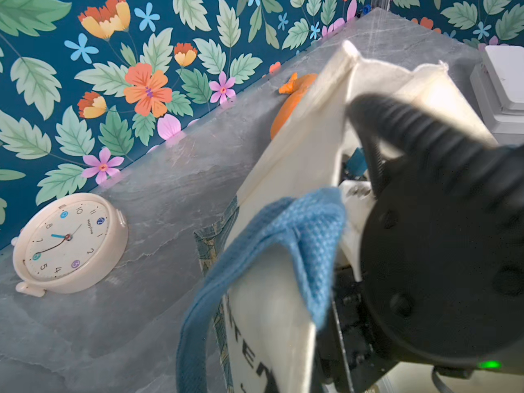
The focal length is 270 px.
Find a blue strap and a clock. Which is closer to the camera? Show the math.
Blue strap: pixel (302, 223), depth: about 7.6 cm
Clock: pixel (70, 244), depth: about 35.8 cm
Depths: 7.6 < 35.8
Answer: blue strap
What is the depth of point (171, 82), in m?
0.452
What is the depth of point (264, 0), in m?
0.486
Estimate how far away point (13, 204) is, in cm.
38.8
